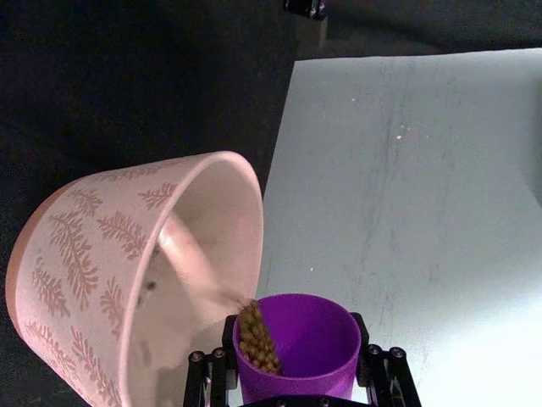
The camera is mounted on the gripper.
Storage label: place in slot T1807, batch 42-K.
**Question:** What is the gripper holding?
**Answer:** A purple cup

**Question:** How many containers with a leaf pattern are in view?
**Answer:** There is one container with a leaf pattern.

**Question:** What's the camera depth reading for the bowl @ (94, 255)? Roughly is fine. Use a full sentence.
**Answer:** The distance from the camera to the bowl @ (94, 255) is 12 cm.

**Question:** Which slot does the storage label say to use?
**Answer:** The label says to use slot T1807.

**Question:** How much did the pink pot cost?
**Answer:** Can't tell from the photo

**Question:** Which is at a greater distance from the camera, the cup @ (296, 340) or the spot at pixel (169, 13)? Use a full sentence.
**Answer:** Between the cup @ (296, 340) and the spot at pixel (169, 13), the one lying at greater depth is the spot at pixel (169, 13).

